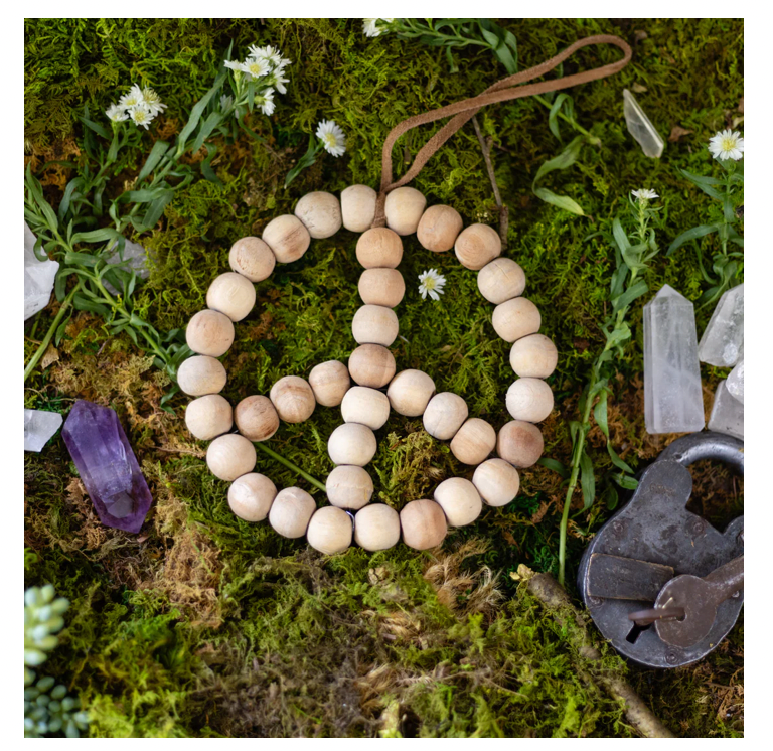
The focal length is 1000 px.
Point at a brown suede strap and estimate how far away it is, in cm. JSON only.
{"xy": [487, 99], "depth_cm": 41.9}
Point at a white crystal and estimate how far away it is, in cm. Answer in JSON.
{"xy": [671, 365], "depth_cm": 42.8}
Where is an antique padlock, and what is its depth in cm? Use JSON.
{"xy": [666, 564], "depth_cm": 41.2}
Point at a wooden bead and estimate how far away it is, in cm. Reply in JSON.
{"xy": [423, 524], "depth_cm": 40.1}
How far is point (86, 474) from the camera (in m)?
0.405
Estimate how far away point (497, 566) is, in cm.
42.0
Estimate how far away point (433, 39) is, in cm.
42.4
